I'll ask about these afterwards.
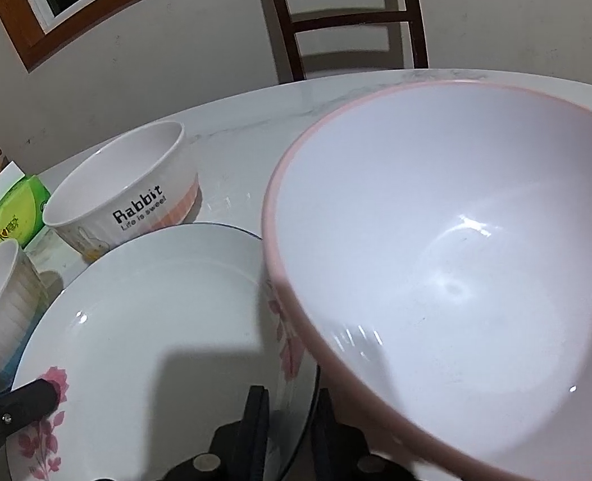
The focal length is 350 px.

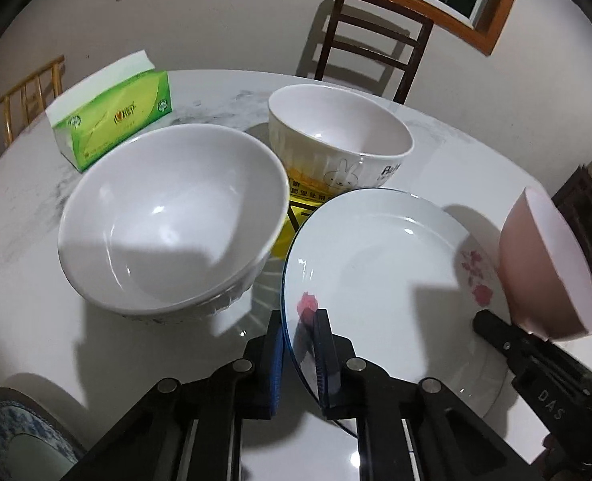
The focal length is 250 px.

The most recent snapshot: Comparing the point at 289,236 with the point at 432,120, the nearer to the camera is the point at 289,236.
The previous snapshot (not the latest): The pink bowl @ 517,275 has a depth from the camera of 136 millimeters.
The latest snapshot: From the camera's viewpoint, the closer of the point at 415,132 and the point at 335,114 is the point at 335,114.
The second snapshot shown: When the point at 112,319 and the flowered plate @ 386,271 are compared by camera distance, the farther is the flowered plate @ 386,271.
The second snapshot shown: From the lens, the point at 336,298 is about 142 millimeters away.
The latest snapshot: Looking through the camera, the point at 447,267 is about 168 millimeters away.
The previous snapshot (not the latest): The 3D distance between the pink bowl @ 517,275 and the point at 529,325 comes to 25 millimeters.
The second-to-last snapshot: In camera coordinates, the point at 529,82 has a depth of 327 millimeters.
